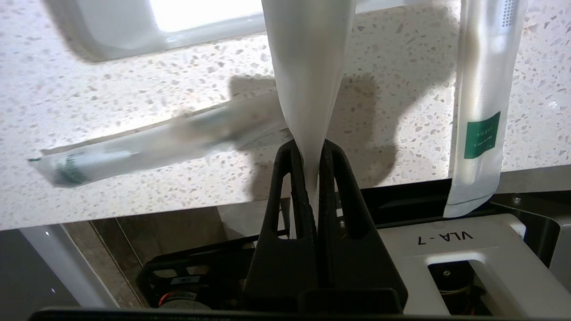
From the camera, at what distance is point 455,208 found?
22.9 centimetres

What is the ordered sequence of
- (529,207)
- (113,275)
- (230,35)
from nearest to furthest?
(230,35)
(529,207)
(113,275)

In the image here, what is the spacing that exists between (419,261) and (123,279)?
26.66 inches

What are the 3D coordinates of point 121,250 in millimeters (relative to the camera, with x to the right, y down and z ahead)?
(-388, 206, 682)

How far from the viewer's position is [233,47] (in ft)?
0.62

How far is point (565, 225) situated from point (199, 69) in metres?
0.42

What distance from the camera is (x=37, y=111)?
0.695 feet

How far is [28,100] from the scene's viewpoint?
20.8 cm

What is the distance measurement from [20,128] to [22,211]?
86mm

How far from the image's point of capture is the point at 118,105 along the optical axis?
0.684 ft

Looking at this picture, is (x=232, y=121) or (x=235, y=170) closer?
(x=232, y=121)

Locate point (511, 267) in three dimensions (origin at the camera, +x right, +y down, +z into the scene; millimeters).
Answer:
(230, 106, 292)

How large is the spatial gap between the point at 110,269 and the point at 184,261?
406 millimetres

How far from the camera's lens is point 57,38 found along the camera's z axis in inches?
7.41

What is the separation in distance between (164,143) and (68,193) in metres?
0.11

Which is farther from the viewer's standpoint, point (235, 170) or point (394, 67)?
point (235, 170)

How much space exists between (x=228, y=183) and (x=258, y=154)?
1.44 inches

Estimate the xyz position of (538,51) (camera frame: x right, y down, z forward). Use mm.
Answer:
(164, -72, 185)

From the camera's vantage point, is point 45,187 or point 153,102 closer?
point 153,102

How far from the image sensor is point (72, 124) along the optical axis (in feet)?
0.71

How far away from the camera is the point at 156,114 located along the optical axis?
0.688 feet

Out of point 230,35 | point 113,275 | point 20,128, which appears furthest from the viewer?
point 113,275

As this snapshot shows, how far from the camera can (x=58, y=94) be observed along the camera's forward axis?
205 mm
